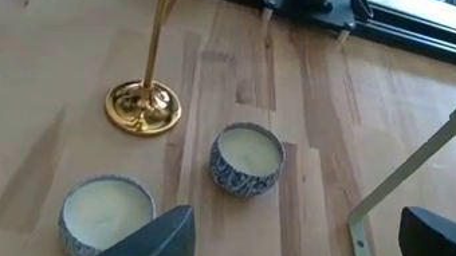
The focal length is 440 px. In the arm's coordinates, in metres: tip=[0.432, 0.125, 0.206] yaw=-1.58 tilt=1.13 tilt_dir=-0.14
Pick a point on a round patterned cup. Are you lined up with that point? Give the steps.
Round patterned cup: pixel (248, 154)
Where the gripper would land, going straight down: below the picture
Gap right in the picture ≈ 0.021 m
Gap up in the picture ≈ 0.183 m
Picture right, in the arm's axes = (cos(yaw), sin(yaw)) = (cos(-1.58), sin(-1.58)) = (-0.009, -1.000)
Picture up, in the arm's axes = (-sin(yaw), cos(yaw)) = (1.000, -0.009)
Move = gap right * picture right + gap up * picture up = 0.021 * (-0.009, -1.000) + 0.183 * (1.000, -0.009) = (0.183, -0.023) m
Target = tip + move = (0.432, 0.125) + (0.183, -0.023) = (0.615, 0.102) m
Distance to move = sqrt(0.183^2 + (-0.023)^2) = 0.184 m
Lined up (within 0.02 m)? 0.184 >= 0.02, so no
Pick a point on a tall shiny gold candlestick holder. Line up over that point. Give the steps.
Tall shiny gold candlestick holder: pixel (141, 102)
Where the gripper would land, going straight down: below the picture
Gap right in the picture ≈ -0.075 m
Gap up in the picture ≈ 0.229 m
Picture right, in the arm's axes = (cos(yaw), sin(yaw)) = (cos(-1.58), sin(-1.58)) = (-0.009, -1.000)
Picture up, in the arm's axes = (-sin(yaw), cos(yaw)) = (1.000, -0.009)
Move = gap right * picture right + gap up * picture up = -0.075 * (-0.009, -1.000) + 0.229 * (1.000, -0.009) = (0.230, 0.073) m
Target = tip + move = (0.432, 0.125) + (0.230, 0.073) = (0.662, 0.198) m
Distance to move = sqrt(0.230^2 + 0.073^2) = 0.241 m
Lined up before the move (within 0.02 m)? 0.241 >= 0.02, so no
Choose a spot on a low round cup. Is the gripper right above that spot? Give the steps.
Low round cup: pixel (82, 247)
Where the gripper would land, going straight down: below the picture
Gap right in the picture ≈ -0.083 m
Gap up in the picture ≈ 0.078 m
Picture right, in the arm's axes = (cos(yaw), sin(yaw)) = (cos(-1.58), sin(-1.58)) = (-0.009, -1.000)
Picture up, in the arm's axes = (-sin(yaw), cos(yaw)) = (1.000, -0.009)
Move = gap right * picture right + gap up * picture up = -0.083 * (-0.009, -1.000) + 0.078 * (1.000, -0.009) = (0.079, 0.082) m
Target = tip + move = (0.432, 0.125) + (0.079, 0.082) = (0.511, 0.207) m
Distance to move = sqrt(0.079^2 + 0.082^2) = 0.114 m
Lined up (within 0.02 m)? 0.114 >= 0.02, so no
